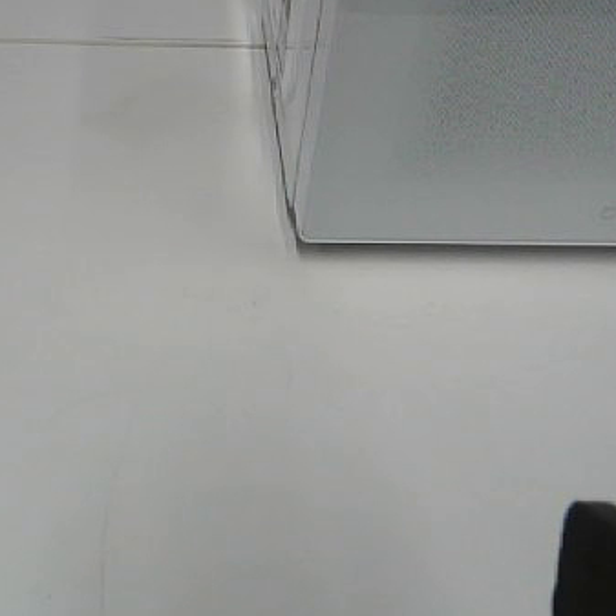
Query: Where does the microwave at column 527, row 83 sit, left or right, with respect to the gripper?
A. right
B. left
Result: A. right
Query: Along the gripper's forward direction, how far do the fingertips have left to the microwave at column 527, row 83?
A. 200 millimeters
B. 340 millimeters
C. 982 millimeters
D. 578 millimeters
Result: B. 340 millimeters
Query: To aim at the microwave at column 527, row 83, must I shift up or down in what my camera sees?
A. up
B. down
Result: A. up
